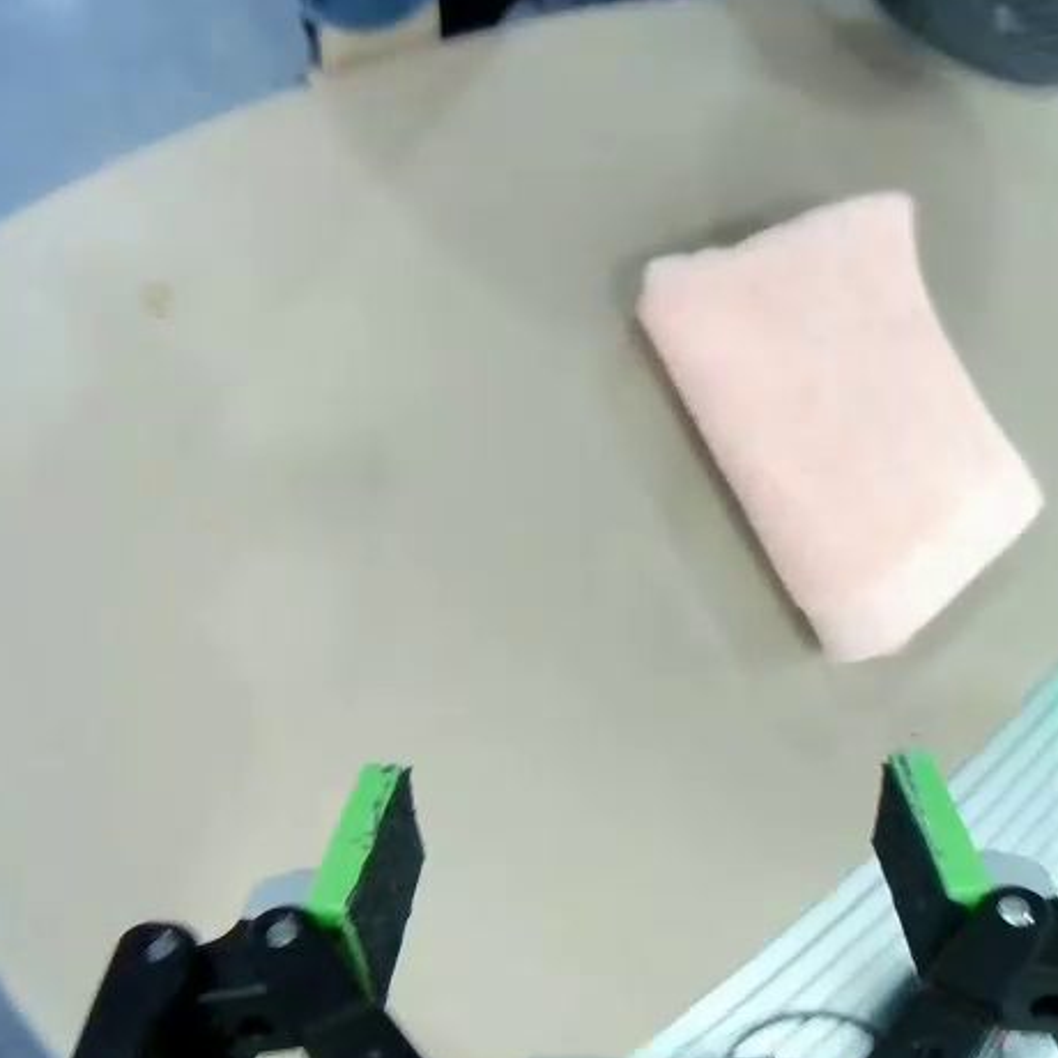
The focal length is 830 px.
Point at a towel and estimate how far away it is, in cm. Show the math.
Pixel: (842, 417)
Edge pixels: (763, 233), (935, 617)
Size in the image = sqrt((935 - 763)^2 + (617 - 233)^2) = 421 px
Actual size: about 24.6 cm
Distance from the camera = focal length * actual size / size in the image = 830 * 24.6 / 421 = 48.5 cm
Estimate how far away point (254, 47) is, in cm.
127.5
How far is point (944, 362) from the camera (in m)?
0.512
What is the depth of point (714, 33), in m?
0.558
